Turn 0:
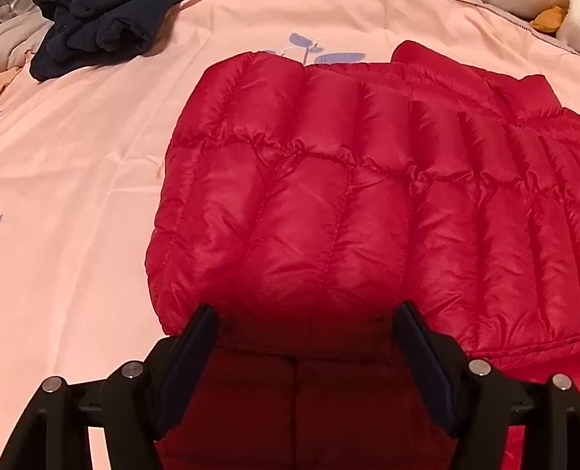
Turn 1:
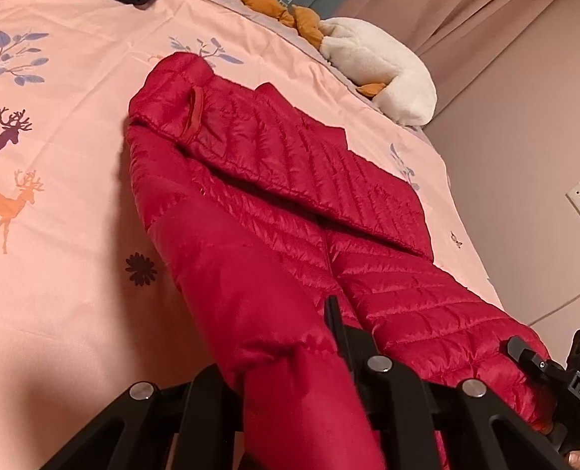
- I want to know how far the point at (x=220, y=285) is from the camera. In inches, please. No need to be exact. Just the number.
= 4
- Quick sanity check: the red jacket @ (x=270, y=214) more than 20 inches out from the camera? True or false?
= False
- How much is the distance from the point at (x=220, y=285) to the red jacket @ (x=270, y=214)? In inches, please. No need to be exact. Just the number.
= 7
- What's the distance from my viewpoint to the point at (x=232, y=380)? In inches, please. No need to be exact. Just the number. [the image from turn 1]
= 3
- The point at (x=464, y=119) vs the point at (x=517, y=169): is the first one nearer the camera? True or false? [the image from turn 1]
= False
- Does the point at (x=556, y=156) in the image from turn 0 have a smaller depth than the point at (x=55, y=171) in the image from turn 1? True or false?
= True
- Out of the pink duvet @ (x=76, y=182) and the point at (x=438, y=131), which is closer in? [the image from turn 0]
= point at (x=438, y=131)
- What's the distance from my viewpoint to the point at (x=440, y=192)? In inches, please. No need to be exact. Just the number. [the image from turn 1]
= 35
